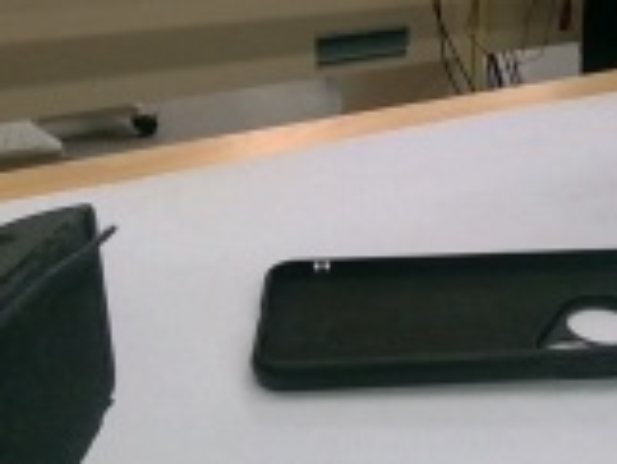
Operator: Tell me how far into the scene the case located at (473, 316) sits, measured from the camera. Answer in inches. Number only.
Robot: 12.7
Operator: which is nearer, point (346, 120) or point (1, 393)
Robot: point (1, 393)
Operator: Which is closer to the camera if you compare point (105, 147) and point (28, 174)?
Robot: point (28, 174)
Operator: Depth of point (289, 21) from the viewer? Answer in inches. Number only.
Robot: 63.1
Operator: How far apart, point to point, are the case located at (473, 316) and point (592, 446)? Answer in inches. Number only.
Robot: 3.1
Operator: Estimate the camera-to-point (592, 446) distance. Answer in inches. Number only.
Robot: 10.1
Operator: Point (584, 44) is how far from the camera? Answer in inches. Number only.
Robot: 64.4
